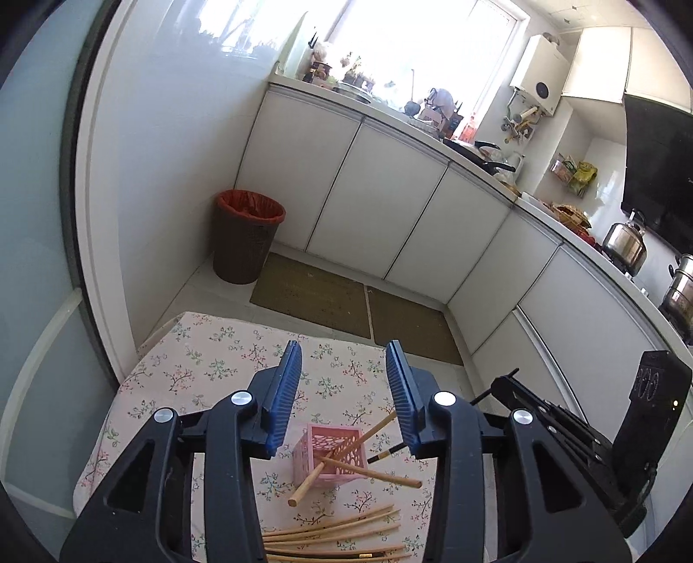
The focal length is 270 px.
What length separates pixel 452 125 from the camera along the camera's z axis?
1.327m

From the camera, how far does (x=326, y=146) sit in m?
0.940

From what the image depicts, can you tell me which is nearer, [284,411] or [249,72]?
[284,411]

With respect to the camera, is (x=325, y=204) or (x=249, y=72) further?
(x=325, y=204)

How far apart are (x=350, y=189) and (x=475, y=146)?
2.494ft

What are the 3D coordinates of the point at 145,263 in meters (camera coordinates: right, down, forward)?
(-0.493, -0.049, 0.518)

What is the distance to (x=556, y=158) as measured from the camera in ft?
3.575

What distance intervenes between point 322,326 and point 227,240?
18.49 inches

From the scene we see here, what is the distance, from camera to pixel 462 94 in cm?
128.3

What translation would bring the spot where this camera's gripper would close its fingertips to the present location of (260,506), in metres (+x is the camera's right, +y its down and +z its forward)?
(-0.119, 0.270, 0.126)

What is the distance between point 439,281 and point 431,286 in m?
0.050

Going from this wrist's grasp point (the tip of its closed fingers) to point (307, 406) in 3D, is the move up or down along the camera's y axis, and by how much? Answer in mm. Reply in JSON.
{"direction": "down", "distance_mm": 179}

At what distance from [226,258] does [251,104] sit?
0.575m

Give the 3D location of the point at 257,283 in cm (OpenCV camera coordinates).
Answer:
(-35.8, -0.4, 103.0)

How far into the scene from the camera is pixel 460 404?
73 mm

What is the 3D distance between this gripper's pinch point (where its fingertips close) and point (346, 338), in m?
0.883

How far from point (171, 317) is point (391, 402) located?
0.706m

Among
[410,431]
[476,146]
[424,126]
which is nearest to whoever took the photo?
[410,431]

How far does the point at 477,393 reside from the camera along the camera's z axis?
0.985 m

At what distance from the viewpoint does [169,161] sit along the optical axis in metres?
0.454

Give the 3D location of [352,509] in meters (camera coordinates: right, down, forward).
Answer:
(0.008, 0.342, 0.298)

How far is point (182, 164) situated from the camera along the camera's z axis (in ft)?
1.705

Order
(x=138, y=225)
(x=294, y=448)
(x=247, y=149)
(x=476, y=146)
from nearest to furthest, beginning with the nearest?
(x=294, y=448), (x=138, y=225), (x=247, y=149), (x=476, y=146)

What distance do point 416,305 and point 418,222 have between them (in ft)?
1.566

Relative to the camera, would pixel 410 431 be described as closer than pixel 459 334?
Yes

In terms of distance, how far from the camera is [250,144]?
921 millimetres

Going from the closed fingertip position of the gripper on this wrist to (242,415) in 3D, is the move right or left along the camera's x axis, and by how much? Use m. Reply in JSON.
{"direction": "left", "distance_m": 0.032}
